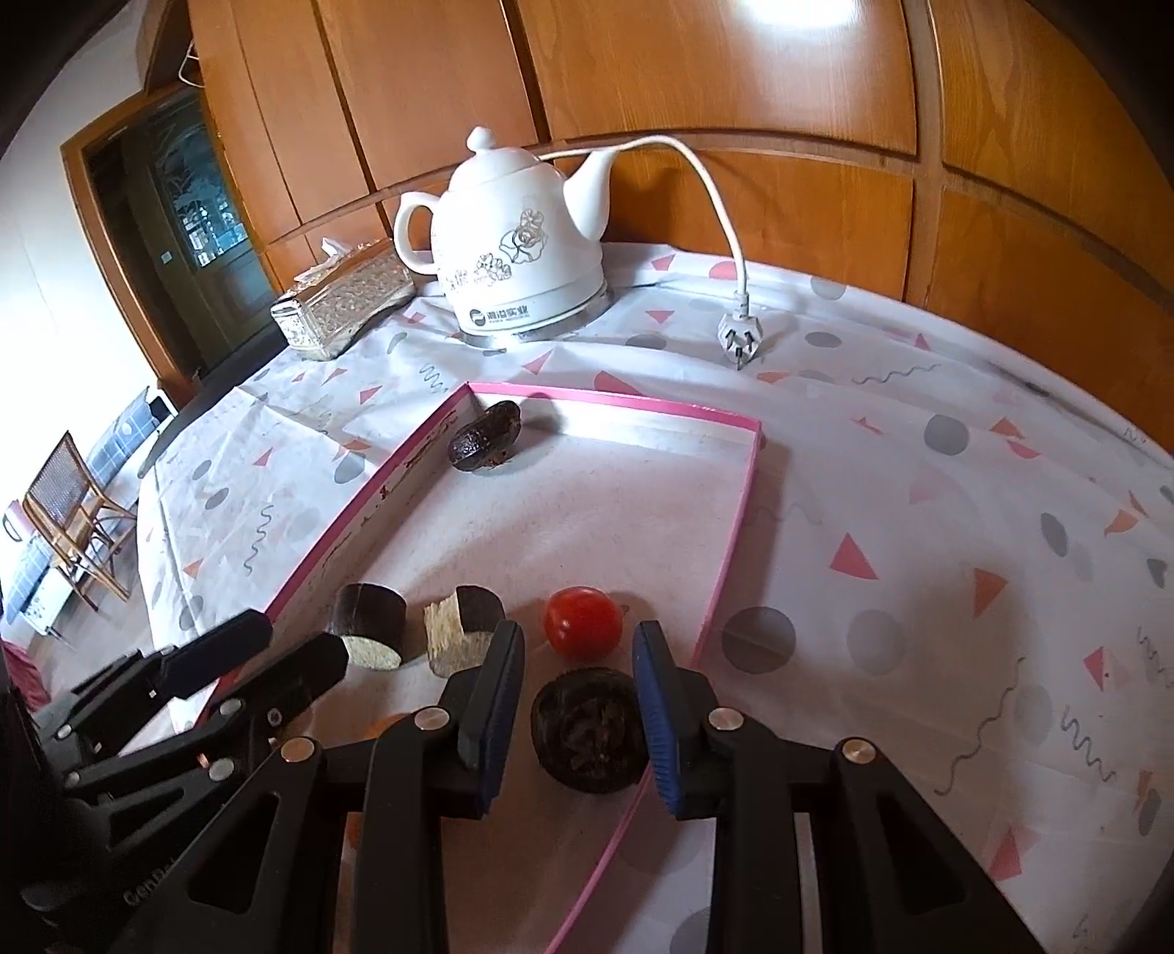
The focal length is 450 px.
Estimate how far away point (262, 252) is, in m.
0.963
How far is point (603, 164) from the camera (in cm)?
28.0
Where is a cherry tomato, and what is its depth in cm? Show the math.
Location: (580, 621)
Edges: (544, 624), (622, 624)
Size in pixels = 622 − 544 = 78 px
Actual size ≈ 2.9 cm
Distance from the camera = focal length × actual size ÷ size in pixels = 450 × 2.9 ÷ 78 = 16.7 cm
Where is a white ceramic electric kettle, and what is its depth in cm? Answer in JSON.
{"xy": [515, 263], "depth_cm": 31.4}
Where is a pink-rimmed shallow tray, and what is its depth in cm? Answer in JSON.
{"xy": [621, 494], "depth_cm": 22.7}
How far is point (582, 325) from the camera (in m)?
0.373
